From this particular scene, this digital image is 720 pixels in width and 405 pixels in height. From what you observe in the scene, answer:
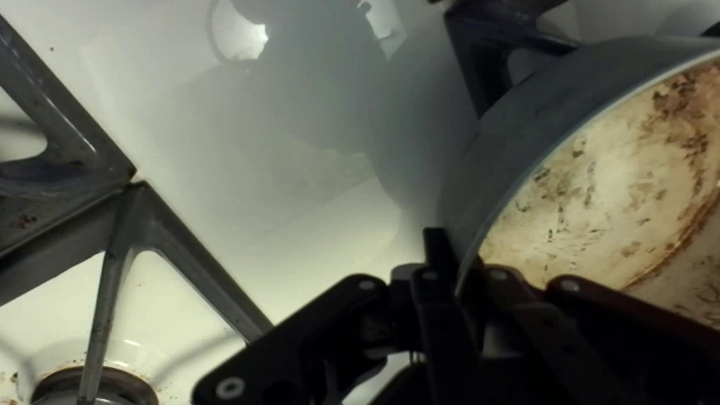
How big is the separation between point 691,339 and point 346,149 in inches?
5.53

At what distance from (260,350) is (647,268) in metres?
0.208

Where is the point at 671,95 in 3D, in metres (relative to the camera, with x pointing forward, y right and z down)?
(0.169, 0.122, -0.042)

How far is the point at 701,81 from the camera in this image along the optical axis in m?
0.168

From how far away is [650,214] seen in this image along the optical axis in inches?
7.91

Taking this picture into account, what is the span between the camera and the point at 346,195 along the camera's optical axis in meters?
0.210

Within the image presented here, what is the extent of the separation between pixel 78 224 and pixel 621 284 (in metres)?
0.260

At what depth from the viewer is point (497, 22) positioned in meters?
0.173

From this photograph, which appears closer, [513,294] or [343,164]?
[513,294]

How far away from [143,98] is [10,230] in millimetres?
83

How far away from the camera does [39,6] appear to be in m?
0.155

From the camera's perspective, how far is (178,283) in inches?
8.90

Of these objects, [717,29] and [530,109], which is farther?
[717,29]

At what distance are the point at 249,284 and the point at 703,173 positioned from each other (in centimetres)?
22.0

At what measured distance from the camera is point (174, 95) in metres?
0.176

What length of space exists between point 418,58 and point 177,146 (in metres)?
0.109

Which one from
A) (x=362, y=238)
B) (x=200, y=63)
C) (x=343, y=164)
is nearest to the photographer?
(x=200, y=63)

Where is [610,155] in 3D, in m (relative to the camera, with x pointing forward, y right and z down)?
(0.179, 0.104, -0.020)

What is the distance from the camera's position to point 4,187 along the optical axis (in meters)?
0.157

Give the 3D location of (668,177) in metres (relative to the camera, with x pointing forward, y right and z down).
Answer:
(0.191, 0.136, -0.011)

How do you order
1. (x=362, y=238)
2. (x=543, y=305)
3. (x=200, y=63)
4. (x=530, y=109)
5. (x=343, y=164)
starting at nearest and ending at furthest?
(x=543, y=305) → (x=530, y=109) → (x=200, y=63) → (x=343, y=164) → (x=362, y=238)

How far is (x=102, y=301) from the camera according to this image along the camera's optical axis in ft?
0.618
